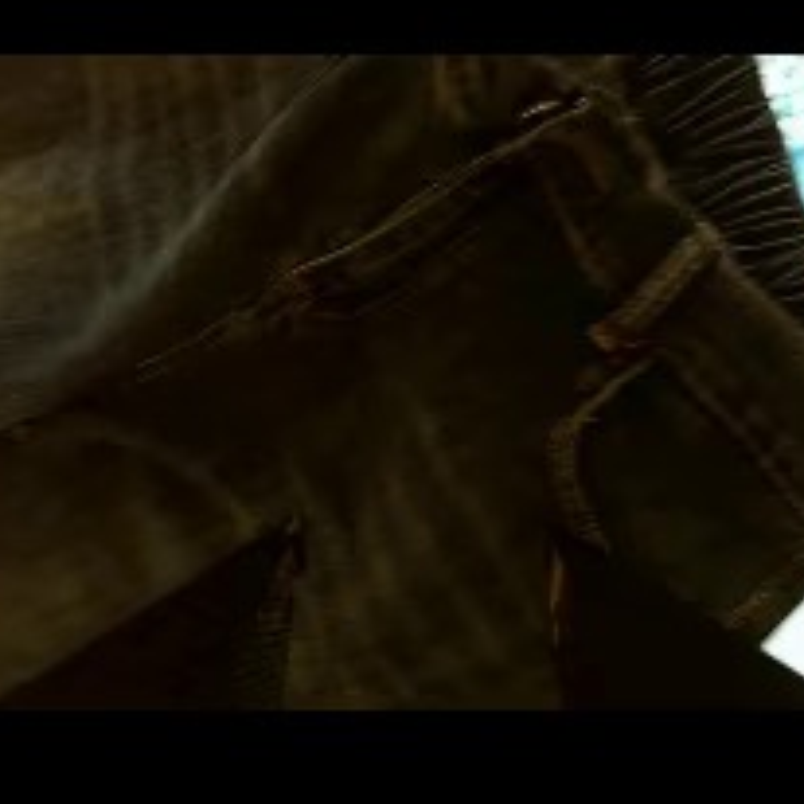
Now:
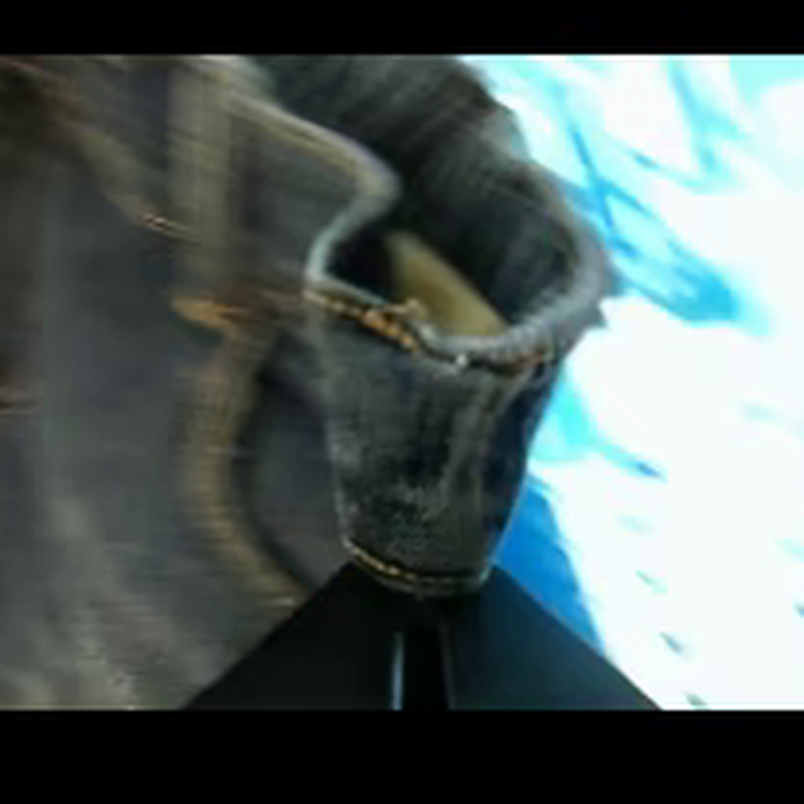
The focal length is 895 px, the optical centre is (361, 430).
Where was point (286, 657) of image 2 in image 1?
on the gripper
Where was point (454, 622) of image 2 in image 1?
on the gripper
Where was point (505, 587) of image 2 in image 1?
on the gripper
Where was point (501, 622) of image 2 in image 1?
on the gripper
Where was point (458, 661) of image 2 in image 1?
on the gripper
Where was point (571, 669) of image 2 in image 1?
on the gripper
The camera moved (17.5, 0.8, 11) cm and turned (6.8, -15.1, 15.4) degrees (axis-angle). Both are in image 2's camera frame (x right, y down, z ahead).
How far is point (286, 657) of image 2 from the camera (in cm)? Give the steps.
Match in image 1: it moves with the camera, so can't triangulate
Estimated depth ≈ 11.0 cm
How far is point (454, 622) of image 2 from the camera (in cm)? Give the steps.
Match in image 1: it moves with the camera, so can't triangulate
Estimated depth ≈ 12.1 cm
